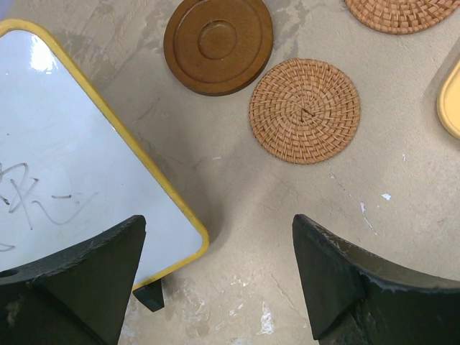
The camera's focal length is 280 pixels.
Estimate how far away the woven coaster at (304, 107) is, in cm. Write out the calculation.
Actual size ≈ 9.9 cm
Edge pixels: (249, 106), (359, 116)
Apparent size = √((359 − 249)² + (116 − 106)²) = 110 px
Distance = focal length × actual size ÷ apparent size = 280 × 9.9 ÷ 110 = 25.2 cm
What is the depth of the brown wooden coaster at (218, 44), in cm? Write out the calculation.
Actual size ≈ 10.8 cm
Edge pixels: (164, 47), (272, 47)
Apparent size = 272 − 164 = 108 px
Distance = focal length × actual size ÷ apparent size = 280 × 10.8 ÷ 108 = 28.0 cm
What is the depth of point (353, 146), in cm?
25.0
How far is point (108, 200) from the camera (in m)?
0.22
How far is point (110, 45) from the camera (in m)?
0.31
